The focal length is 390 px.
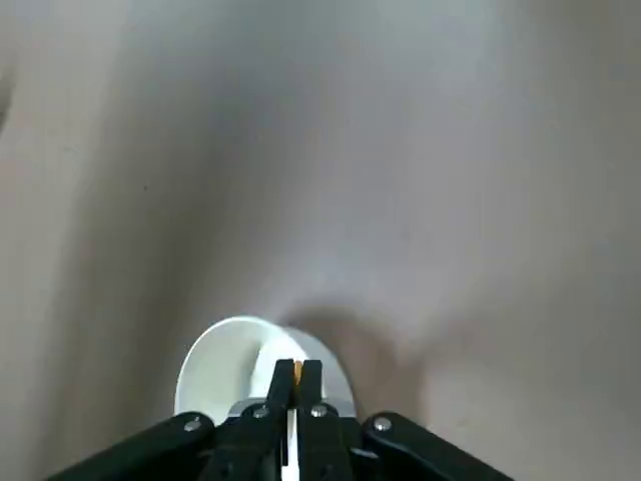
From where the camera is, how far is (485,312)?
19.8cm

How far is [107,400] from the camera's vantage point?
0.36m

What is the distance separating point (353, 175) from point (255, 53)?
0.14m

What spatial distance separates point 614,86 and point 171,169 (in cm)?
31.9

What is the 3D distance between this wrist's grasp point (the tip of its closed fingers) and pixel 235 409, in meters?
0.05

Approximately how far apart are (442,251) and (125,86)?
0.37m

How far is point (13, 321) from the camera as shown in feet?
1.60

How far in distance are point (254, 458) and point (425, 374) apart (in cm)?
14.9

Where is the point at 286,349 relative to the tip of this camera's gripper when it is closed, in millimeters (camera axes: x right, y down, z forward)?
(-14, 15, 96)

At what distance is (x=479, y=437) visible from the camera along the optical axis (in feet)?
0.64

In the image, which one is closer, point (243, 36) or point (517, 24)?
point (517, 24)

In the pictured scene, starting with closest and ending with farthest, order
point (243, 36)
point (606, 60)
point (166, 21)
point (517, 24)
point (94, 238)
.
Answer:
point (606, 60) → point (517, 24) → point (243, 36) → point (166, 21) → point (94, 238)

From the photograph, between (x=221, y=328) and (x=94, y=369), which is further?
(x=94, y=369)

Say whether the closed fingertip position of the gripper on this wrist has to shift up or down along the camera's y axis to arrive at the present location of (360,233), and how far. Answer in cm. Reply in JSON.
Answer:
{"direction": "up", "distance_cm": 6.0}

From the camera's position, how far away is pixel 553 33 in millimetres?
194

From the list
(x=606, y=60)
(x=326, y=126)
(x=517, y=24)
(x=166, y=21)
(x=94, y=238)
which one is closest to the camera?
(x=606, y=60)

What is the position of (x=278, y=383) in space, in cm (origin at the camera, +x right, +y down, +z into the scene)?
(-1.4, 4.7, 12.8)

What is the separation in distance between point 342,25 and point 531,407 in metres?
0.26

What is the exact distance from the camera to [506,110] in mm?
202

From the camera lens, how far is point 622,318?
168 mm

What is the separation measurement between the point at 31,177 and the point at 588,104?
1.975 ft

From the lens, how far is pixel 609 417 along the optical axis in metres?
0.17

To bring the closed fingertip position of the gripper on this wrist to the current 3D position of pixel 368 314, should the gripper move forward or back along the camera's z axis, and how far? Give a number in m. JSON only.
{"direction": "forward", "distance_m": 0.077}

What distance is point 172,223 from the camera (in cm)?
33.9

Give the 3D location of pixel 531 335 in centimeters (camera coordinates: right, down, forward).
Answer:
(10.1, 4.5, 18.6)

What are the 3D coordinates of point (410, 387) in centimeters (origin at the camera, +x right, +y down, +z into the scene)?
(4.9, 8.1, 21.5)

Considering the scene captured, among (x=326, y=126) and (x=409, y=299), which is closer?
(x=409, y=299)
